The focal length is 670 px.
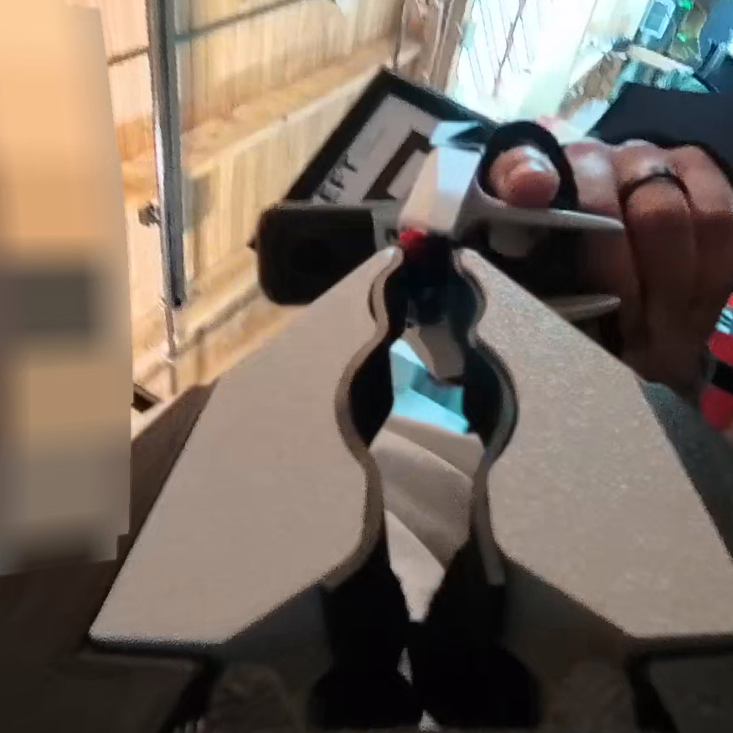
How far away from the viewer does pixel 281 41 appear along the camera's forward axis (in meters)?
4.482

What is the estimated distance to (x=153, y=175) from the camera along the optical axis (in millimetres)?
3880

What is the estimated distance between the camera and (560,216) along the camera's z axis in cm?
17.5

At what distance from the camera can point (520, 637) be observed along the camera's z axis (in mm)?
72

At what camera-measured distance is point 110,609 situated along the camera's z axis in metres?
0.071

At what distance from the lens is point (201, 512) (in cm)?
8.0

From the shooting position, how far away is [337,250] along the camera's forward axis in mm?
292

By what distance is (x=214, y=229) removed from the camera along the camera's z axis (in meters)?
4.866

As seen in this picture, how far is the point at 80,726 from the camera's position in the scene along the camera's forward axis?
62 mm
